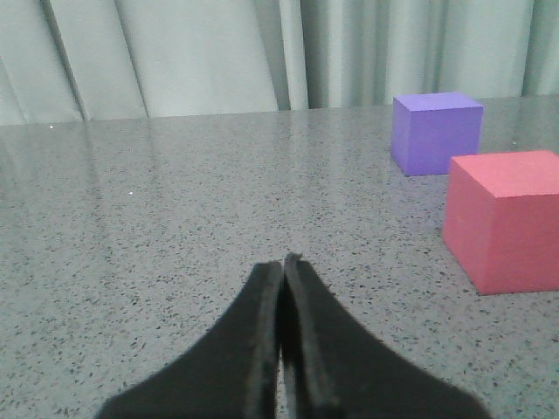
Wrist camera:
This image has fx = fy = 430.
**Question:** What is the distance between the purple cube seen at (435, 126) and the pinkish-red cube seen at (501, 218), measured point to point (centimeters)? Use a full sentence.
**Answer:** The 3D distance between the purple cube seen at (435, 126) and the pinkish-red cube seen at (501, 218) comes to 16.5 cm.

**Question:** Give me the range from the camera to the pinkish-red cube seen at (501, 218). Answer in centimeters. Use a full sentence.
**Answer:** Looking through the camera, the pinkish-red cube seen at (501, 218) is about 21.3 cm away.

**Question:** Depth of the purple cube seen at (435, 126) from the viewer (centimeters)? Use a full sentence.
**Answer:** From the viewpoint of this photo, the purple cube seen at (435, 126) is 36.3 cm away.

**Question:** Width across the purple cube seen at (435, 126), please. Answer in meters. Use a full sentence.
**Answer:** Edge to edge, the purple cube seen at (435, 126) spans 0.078 m.

